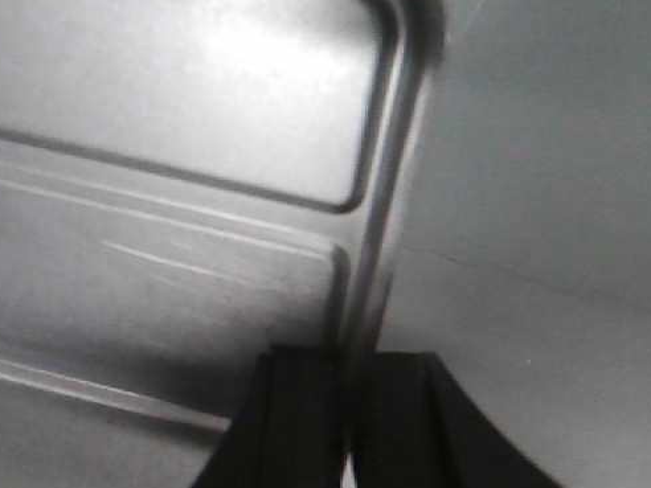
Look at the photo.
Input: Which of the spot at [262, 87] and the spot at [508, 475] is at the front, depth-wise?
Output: the spot at [508, 475]
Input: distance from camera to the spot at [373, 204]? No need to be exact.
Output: about 5 inches
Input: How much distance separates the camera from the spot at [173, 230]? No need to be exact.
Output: about 5 inches
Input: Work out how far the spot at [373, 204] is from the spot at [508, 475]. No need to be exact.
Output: about 2 inches
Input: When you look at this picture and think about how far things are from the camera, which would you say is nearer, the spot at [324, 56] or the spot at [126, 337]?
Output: the spot at [324, 56]
